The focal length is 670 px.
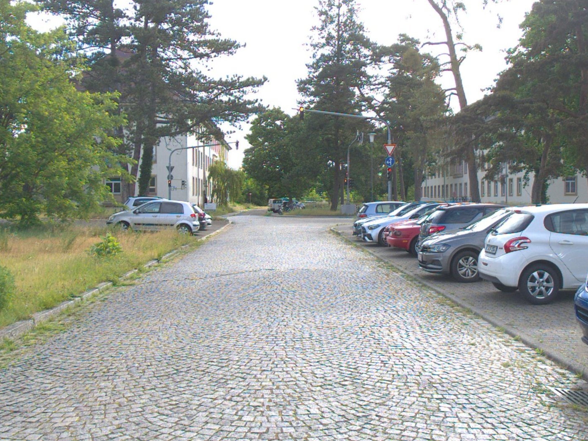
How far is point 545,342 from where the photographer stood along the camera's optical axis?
7592 millimetres

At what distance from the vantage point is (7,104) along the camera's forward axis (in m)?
24.2

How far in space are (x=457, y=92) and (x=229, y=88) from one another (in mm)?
16105

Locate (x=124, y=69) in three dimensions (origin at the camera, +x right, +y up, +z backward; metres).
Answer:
(-13.09, 11.14, -52.25)

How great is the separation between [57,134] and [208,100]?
23423mm

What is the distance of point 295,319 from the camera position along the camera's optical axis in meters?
8.65

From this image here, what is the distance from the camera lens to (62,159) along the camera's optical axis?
25257 millimetres

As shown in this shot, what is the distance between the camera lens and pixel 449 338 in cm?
760

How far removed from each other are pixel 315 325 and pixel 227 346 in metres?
1.61

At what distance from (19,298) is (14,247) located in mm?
10299

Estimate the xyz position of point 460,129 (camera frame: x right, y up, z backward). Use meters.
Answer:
(7.20, 3.72, -28.87)

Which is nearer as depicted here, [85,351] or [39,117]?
[85,351]

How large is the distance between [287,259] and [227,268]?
270 cm

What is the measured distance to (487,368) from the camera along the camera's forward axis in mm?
6329

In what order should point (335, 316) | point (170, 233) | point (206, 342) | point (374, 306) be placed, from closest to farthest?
point (206, 342), point (335, 316), point (374, 306), point (170, 233)

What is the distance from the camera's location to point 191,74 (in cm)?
4885

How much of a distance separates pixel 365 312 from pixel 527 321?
2.17 meters

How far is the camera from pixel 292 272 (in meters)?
14.2

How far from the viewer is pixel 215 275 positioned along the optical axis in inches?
554

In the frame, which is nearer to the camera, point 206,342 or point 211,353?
point 211,353

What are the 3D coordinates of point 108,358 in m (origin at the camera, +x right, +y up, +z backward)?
(-1.86, -1.32, -6.83)

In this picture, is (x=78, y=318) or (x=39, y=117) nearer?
(x=78, y=318)

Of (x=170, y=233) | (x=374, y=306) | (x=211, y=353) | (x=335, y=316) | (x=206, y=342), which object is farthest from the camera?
(x=170, y=233)
